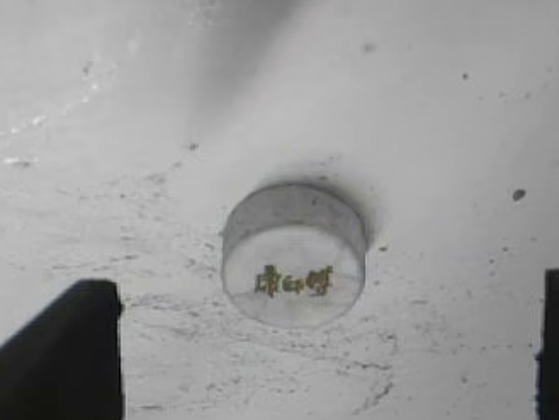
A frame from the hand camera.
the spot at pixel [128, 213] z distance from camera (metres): 0.17
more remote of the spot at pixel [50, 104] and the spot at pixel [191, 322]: spot at pixel [191, 322]
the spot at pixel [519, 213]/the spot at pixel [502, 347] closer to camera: spot at pixel [519, 213]
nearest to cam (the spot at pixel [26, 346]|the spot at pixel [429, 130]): spot at pixel [26, 346]
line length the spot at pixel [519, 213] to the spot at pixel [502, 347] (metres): 0.04
